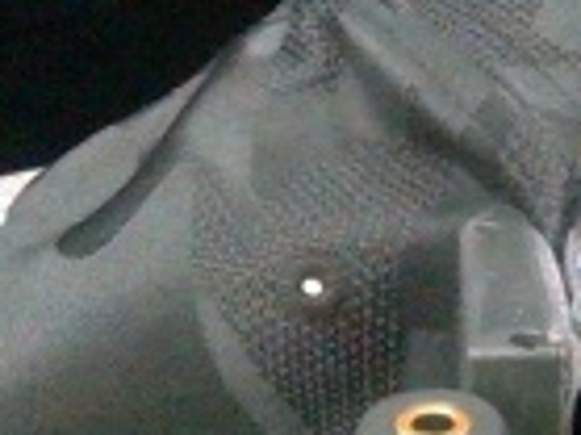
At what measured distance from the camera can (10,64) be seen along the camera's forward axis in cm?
114.9

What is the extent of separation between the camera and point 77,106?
1.22 metres

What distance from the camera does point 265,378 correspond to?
4.70 inches

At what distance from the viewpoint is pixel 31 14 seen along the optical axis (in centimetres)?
111.6

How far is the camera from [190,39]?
1219 millimetres

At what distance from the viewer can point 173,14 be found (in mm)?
1184

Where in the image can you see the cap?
[261, 290]
